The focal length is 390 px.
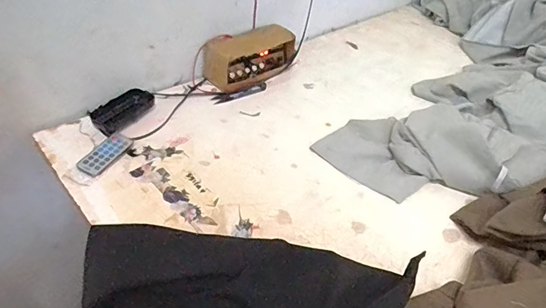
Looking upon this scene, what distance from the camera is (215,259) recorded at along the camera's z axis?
433mm

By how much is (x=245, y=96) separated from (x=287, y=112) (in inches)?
3.41

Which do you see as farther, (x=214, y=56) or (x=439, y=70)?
(x=439, y=70)

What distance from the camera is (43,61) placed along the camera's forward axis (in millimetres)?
563

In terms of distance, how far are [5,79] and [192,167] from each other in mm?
280

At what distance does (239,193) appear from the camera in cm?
56.3

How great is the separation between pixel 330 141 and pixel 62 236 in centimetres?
55.1

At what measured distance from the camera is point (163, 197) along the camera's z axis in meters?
0.544

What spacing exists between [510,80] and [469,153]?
0.255 meters

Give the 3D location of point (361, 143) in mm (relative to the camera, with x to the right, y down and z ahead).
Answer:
(150, -18, 661)

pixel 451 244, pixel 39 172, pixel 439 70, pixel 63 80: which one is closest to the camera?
pixel 451 244

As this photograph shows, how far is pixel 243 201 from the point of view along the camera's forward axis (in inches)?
21.85

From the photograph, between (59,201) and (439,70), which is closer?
(59,201)

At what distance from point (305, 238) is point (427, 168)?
0.747 feet

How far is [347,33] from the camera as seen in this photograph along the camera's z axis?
0.971m

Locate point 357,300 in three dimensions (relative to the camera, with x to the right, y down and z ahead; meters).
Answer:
(0.085, 0.149, 0.400)

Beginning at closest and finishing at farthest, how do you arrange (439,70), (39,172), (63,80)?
1. (63,80)
2. (39,172)
3. (439,70)

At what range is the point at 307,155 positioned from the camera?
638 millimetres

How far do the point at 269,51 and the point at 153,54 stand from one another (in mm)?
228

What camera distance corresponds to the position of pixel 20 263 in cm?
73.7

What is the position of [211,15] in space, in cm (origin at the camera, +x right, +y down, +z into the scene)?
(-11.1, -24.8, 70.3)

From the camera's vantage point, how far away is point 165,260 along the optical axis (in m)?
0.437

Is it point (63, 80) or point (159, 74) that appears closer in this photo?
point (63, 80)
